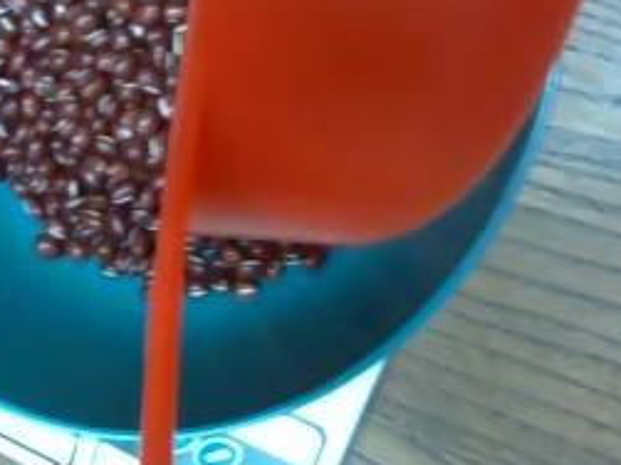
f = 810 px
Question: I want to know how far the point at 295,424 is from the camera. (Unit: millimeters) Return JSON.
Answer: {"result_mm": 238}

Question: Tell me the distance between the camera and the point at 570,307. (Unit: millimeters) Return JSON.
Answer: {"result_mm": 245}

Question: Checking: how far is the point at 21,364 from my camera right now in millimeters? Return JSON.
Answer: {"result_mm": 176}

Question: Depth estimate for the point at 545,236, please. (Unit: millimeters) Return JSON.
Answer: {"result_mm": 245}

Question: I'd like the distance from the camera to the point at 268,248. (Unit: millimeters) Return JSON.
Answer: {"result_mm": 207}

